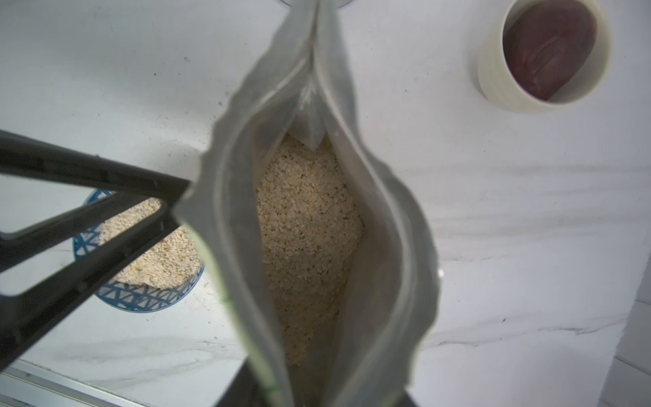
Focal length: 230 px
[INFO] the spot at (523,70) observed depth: 22.7 centimetres
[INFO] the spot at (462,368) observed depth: 27.4 centimetres
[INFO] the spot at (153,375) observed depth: 25.6 centimetres
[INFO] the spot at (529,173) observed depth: 28.1 centimetres
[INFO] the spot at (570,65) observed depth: 22.1 centimetres
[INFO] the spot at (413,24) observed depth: 27.6 centimetres
